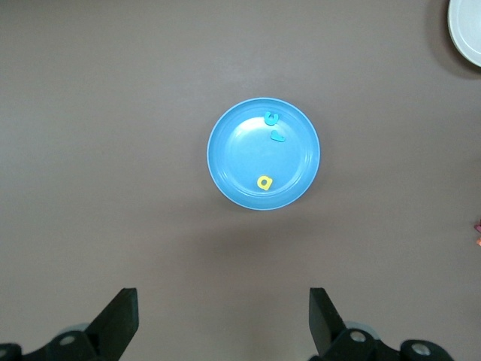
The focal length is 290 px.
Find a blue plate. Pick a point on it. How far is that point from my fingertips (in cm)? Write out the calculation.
Where the fingertips would meet: pixel (224, 294), depth ~ 16.4 cm
Blue plate: pixel (263, 147), depth ~ 52.8 cm
Forward = object depth - fingertip depth = 52.8 - 16.4 = 36.4 cm
Right of the fingertips ~ 4.7 cm
Down from the fingertips ~ -12.9 cm
Straight-line distance = sqrt(forward**2 + right**2 + down**2) = sqrt(36.4**2 + 4.7**2 + (-12.9)**2) = 38.9 cm
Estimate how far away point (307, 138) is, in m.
0.515
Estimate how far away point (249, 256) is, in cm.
57.1
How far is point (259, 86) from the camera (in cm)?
51.1
